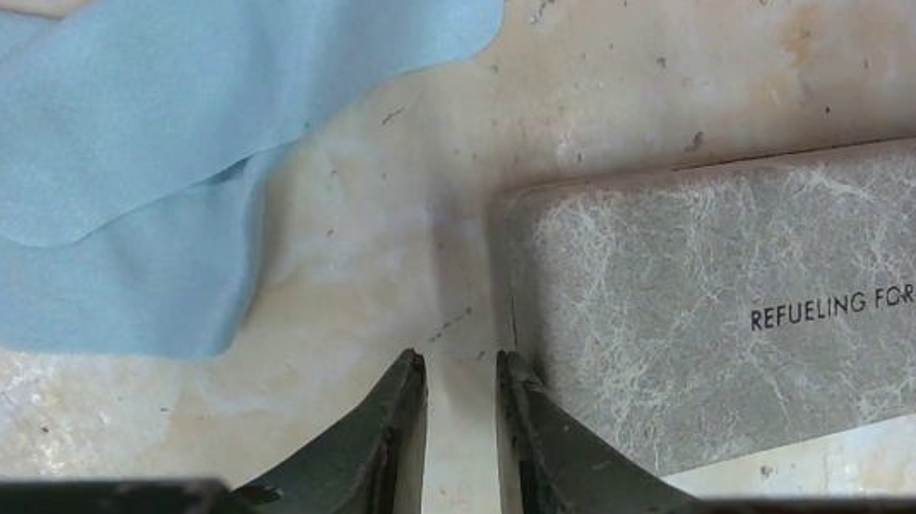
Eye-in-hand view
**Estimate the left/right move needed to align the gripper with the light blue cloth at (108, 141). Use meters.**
0.072 m left

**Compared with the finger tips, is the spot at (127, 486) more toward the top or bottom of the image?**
bottom

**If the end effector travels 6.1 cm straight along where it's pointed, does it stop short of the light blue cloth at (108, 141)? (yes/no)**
no

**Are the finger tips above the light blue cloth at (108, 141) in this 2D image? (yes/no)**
no

